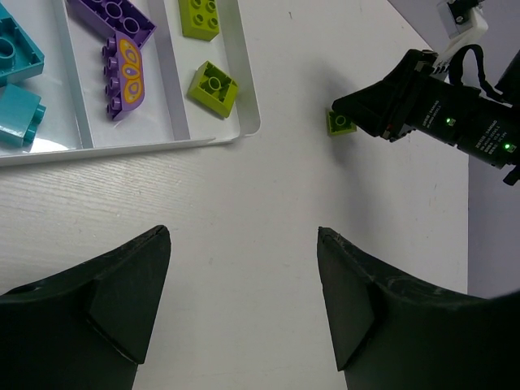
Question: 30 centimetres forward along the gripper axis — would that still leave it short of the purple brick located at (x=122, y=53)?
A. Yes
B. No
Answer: B. No

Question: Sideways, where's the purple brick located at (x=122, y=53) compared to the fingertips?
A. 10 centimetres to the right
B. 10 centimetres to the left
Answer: B. 10 centimetres to the left

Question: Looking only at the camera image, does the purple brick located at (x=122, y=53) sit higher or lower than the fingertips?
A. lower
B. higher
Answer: B. higher

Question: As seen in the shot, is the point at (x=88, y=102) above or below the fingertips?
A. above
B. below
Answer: A. above

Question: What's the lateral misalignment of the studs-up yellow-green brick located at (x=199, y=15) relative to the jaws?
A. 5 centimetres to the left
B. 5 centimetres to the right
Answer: A. 5 centimetres to the left

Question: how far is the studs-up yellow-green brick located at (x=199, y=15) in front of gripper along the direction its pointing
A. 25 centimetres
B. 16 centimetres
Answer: A. 25 centimetres

